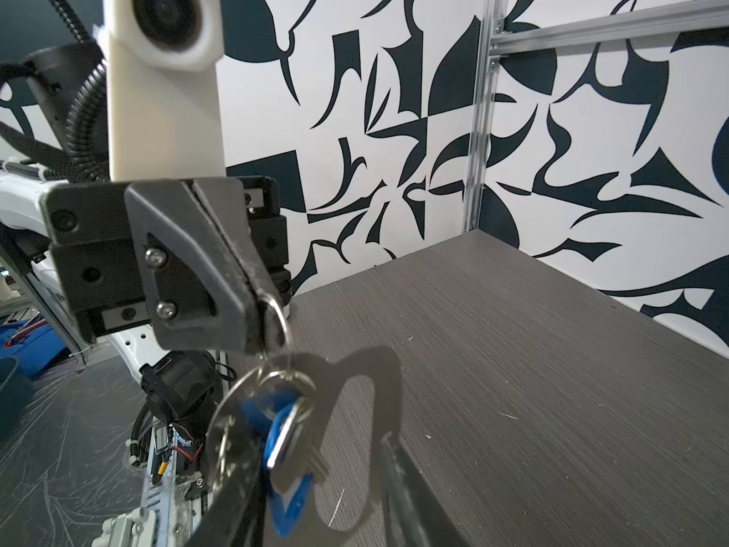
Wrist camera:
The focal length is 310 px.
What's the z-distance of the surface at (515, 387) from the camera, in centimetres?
about 49.4 cm
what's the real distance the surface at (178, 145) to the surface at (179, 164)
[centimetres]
about 0.7 cm
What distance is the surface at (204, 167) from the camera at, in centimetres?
about 13.3 cm
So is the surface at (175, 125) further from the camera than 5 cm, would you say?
yes
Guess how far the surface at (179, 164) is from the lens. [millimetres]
about 125 mm
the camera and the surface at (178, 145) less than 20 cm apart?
yes
